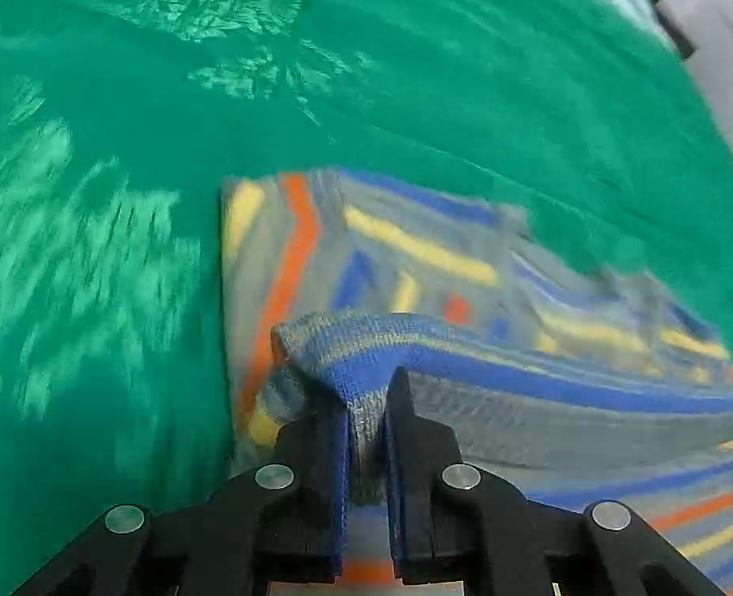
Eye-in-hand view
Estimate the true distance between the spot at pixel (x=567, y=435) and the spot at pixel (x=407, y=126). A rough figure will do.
18 cm
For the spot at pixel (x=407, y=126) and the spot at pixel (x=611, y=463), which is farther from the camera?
the spot at pixel (x=407, y=126)
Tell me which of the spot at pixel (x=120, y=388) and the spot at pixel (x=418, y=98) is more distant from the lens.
the spot at pixel (x=418, y=98)
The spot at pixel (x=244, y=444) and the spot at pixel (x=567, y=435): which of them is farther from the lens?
the spot at pixel (x=567, y=435)
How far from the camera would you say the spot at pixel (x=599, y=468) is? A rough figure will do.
21 cm
